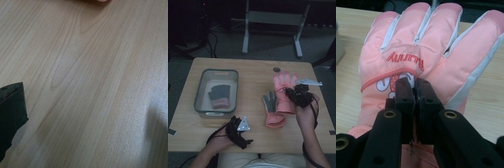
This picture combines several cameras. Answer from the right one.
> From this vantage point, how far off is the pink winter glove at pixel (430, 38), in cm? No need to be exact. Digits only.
14
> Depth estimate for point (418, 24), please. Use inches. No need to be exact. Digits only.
6
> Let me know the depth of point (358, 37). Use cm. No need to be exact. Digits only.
41
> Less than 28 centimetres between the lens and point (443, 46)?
yes
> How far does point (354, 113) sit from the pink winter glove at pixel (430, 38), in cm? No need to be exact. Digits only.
22
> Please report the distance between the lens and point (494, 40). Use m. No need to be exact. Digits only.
0.12
